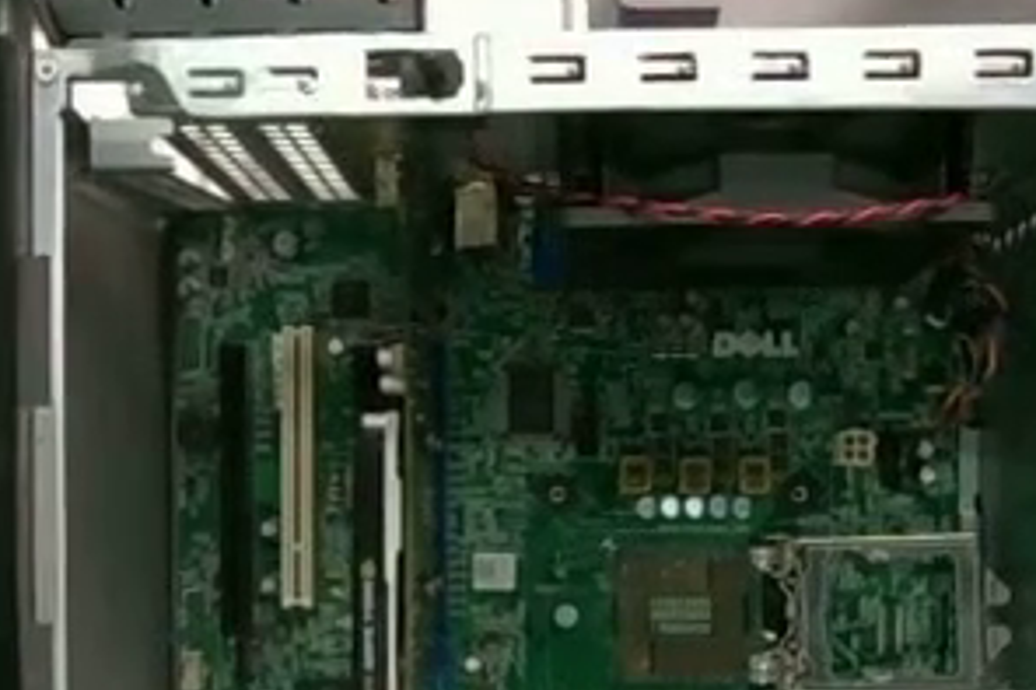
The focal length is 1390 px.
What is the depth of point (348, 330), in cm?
43.1
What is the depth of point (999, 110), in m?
0.275
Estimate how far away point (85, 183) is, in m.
0.322
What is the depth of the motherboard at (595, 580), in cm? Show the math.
Actual size: about 24.5 cm
Endpoints: (181, 587), (979, 574)
Size in pixels = sqrt((979 - 181)^2 + (587 - 574)^2) = 798 px
Depth = focal length * actual size / size in pixels = 1390 * 24.5 / 798 = 42.7 cm
